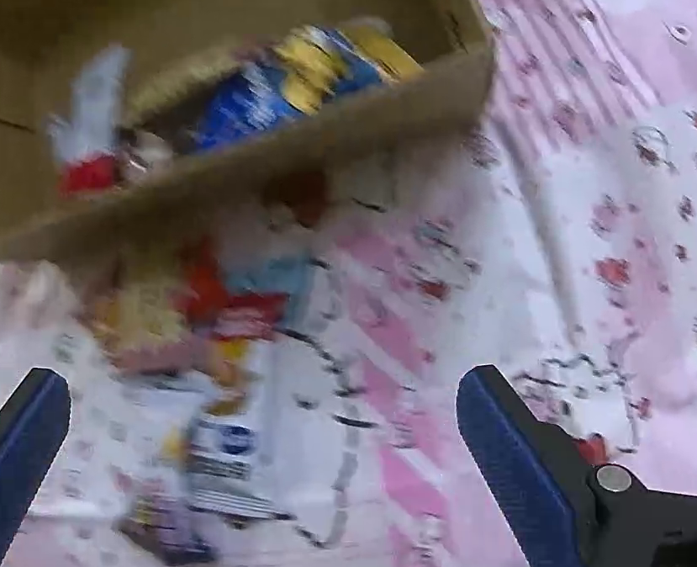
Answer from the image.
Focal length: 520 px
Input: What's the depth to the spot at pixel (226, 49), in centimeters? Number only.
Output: 24.2
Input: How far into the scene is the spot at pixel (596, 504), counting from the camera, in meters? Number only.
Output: 0.074
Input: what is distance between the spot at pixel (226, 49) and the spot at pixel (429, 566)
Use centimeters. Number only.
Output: 26.1
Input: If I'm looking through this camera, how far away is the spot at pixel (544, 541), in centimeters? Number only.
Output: 7.6
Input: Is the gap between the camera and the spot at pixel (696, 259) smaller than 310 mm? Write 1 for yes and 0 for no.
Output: 1
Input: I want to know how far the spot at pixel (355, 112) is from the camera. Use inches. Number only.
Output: 6.6
